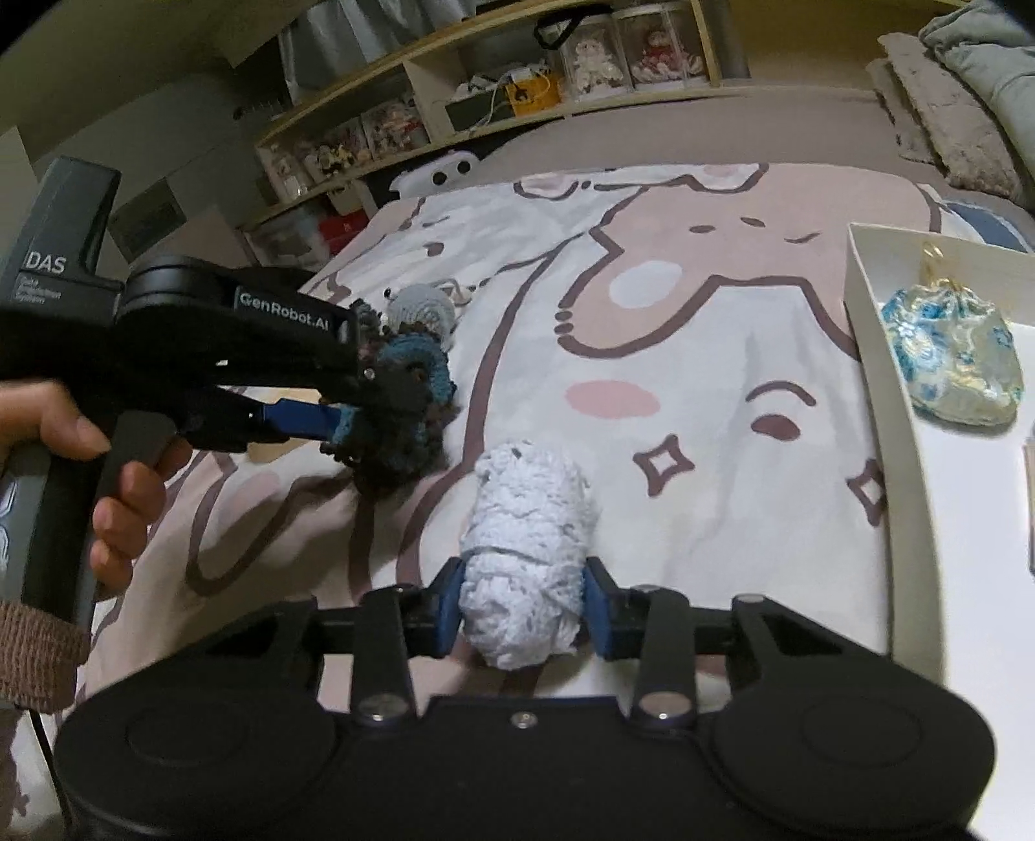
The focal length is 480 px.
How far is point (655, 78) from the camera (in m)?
0.806
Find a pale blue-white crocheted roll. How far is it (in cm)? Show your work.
Position in the image: (528, 557)
Edge pixels: (459, 547), (585, 566)
Span in pixels = sqrt((585 - 459)^2 + (566 - 547)^2) = 127 px
True span: about 3.4 cm
Distance from the camera = focal length * true span / span in pixels = 480 * 3.4 / 127 = 12.9 cm
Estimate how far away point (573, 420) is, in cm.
24.3
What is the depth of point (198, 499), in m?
0.276
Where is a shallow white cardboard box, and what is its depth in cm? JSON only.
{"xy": [871, 337], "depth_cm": 17.8}
